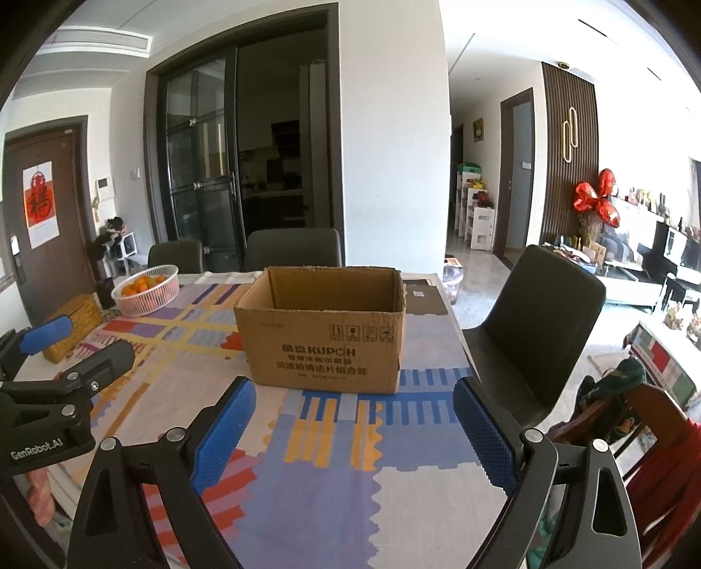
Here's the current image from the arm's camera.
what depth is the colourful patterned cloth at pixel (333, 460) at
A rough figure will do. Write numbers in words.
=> Thirty centimetres
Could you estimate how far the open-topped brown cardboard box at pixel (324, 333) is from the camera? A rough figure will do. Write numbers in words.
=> Thirty-five centimetres
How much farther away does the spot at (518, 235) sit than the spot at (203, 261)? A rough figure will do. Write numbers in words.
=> Two hundred nine centimetres
